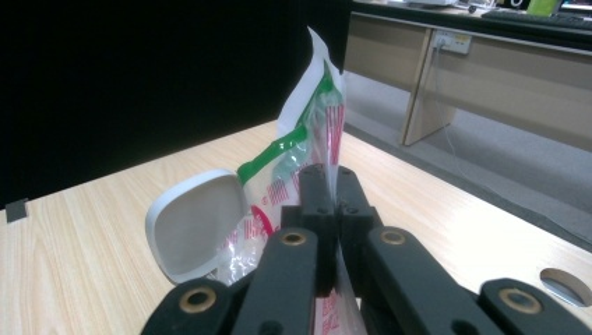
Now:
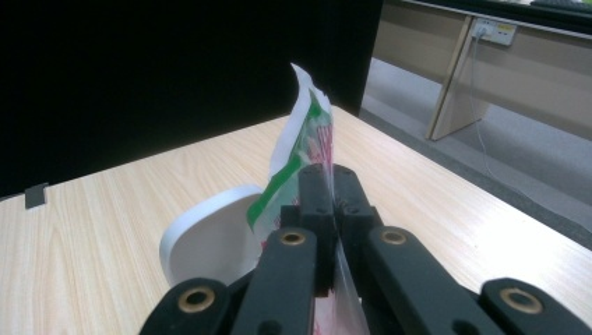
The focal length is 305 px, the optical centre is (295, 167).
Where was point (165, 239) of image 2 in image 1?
[149, 213]
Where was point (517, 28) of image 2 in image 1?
[472, 38]
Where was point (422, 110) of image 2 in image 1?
[394, 118]
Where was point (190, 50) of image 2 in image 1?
[166, 68]
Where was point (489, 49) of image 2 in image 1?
[449, 58]
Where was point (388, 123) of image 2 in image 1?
[363, 132]
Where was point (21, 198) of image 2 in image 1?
[2, 214]
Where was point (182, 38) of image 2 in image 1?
[157, 57]
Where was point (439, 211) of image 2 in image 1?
[403, 201]
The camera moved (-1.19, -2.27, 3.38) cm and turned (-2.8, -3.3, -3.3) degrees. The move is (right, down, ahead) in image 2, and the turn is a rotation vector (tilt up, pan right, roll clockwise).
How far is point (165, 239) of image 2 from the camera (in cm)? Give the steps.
In image 1: (149, 213)
Lens distortion: small
Corrected for the turn = (149, 213) rotated by (2.8, 3.3, 3.3) degrees = (169, 189)
Parallax in y = 189 - 239 = -50 px
Pixels from centre = 189 - 167 = 22 px
Depth = (focal length * move down - pixels from centre * move ahead) / parallax = (305 * (-2.27) - 22 * 3.38) / (-50) = (-692.35 - 74.36) / (-50) = -766.71 / (-50) = 15.3 cm
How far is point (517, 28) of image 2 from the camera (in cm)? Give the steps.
In image 1: (472, 38)
Lens distortion: small
Corrected for the turn = (472, 38) rotated by (2.8, 3.3, 3.3) degrees = (509, 26)
Parallax in x = 509 - 517 = -8 px, too small to triangulate
Estimated depth ~ 131.7 cm
